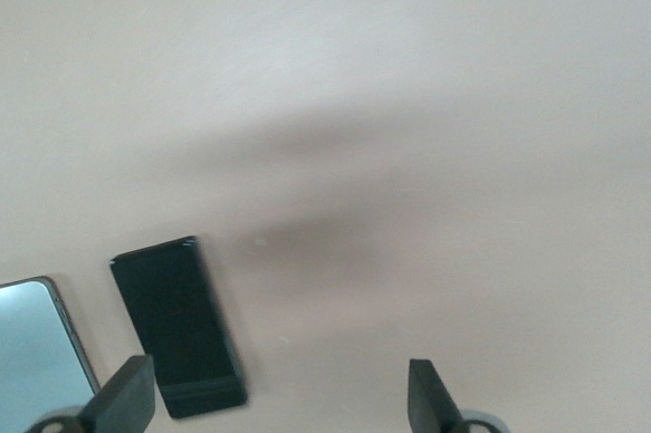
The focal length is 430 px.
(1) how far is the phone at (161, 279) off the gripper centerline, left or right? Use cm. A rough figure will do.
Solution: 11 cm to the left
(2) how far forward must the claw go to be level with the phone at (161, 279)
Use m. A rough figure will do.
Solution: 0.19 m
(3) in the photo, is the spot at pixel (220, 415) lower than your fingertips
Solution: yes
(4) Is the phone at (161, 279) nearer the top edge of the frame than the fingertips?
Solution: yes
